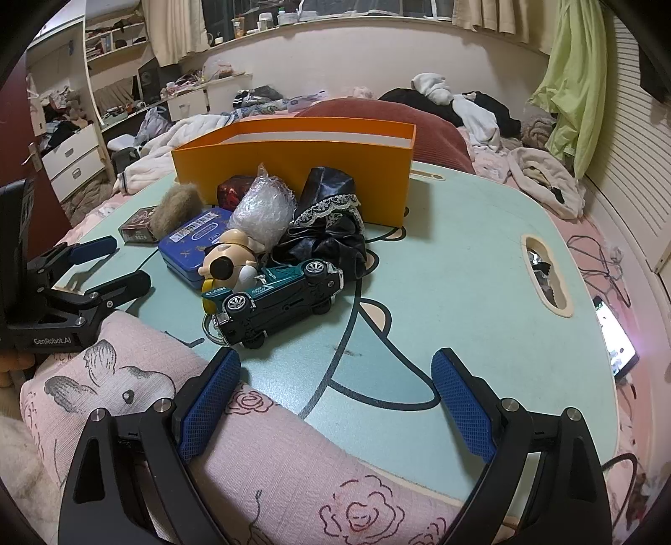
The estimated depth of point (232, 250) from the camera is 136 mm.
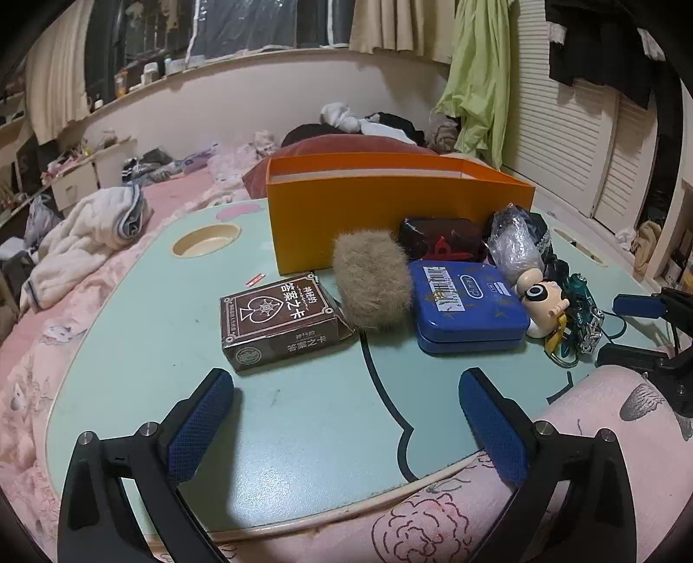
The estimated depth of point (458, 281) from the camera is 141 mm.
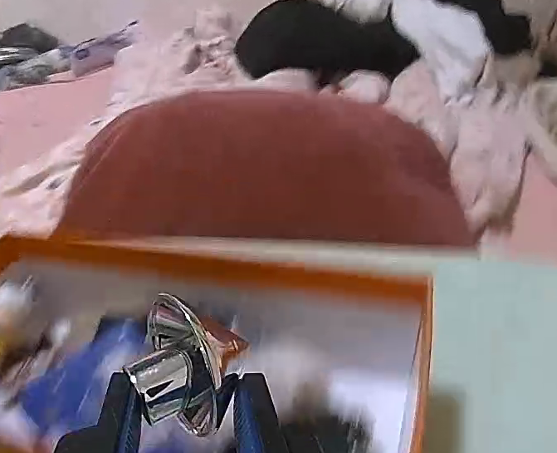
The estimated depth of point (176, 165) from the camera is 389 mm.
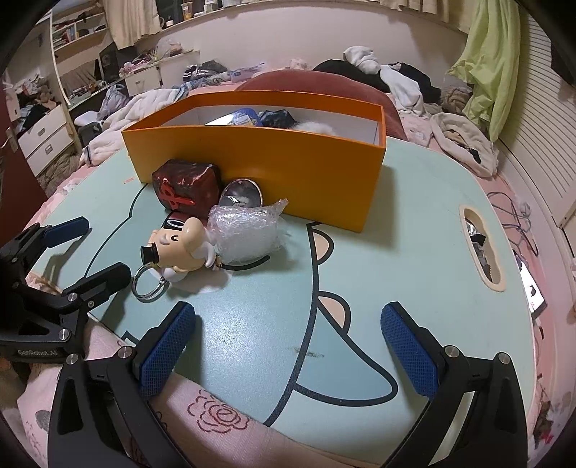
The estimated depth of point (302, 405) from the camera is 84 mm.
